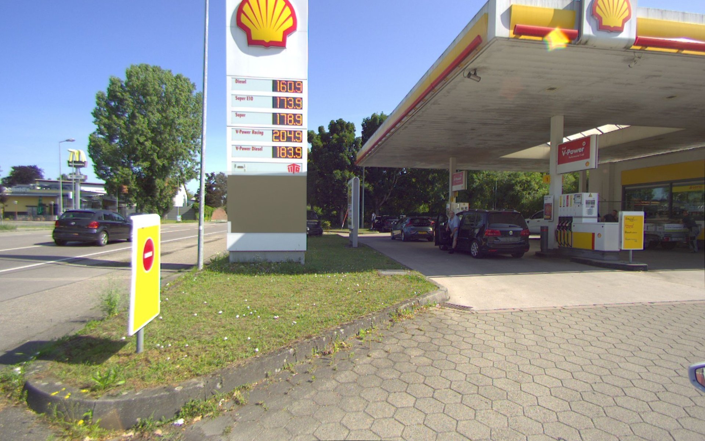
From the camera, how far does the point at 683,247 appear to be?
13.2 metres

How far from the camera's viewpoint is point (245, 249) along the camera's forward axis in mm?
9315

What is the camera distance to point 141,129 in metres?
56.3

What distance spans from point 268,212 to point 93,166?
66600 mm

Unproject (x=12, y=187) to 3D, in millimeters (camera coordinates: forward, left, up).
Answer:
(60624, 57511, 5726)

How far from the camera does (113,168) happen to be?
193 feet

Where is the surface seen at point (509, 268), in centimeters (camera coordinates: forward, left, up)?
(871, -371, -104)

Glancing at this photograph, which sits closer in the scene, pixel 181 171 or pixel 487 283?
pixel 487 283

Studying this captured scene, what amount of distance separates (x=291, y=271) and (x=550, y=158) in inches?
405

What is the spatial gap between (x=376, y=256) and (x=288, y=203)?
2681mm

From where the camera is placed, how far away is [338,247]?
472 inches

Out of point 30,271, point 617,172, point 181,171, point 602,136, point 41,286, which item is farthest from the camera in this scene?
point 181,171

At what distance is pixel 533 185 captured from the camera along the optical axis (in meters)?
33.6

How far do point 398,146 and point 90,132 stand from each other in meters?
58.0

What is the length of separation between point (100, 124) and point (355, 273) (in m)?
65.5

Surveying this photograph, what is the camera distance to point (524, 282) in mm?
7196

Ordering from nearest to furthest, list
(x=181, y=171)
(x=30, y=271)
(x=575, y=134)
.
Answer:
(x=30, y=271), (x=575, y=134), (x=181, y=171)

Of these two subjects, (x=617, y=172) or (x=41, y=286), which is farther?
(x=617, y=172)

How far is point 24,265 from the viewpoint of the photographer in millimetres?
7960

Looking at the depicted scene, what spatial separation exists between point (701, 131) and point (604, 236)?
34.4 ft

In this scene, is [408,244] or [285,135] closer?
[285,135]

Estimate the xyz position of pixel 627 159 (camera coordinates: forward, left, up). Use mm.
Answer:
(20999, -15822, 3546)

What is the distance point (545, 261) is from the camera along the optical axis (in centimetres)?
960
